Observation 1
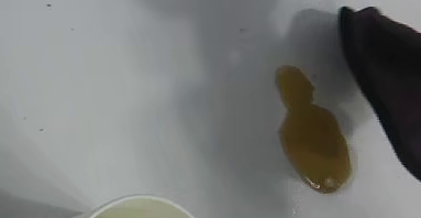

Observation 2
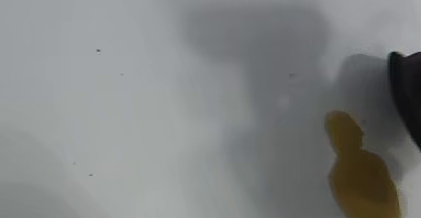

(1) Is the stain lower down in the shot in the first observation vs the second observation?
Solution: No
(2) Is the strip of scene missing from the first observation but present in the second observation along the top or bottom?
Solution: Top
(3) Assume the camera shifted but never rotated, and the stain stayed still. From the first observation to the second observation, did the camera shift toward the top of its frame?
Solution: Yes
